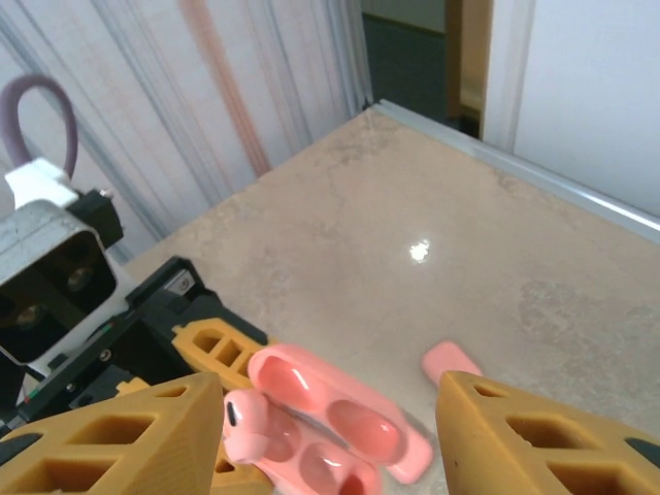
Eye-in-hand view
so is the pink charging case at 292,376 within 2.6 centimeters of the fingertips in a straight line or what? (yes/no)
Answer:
No.
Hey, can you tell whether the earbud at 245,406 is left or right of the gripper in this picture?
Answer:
Left.
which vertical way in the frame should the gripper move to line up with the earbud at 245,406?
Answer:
Down.
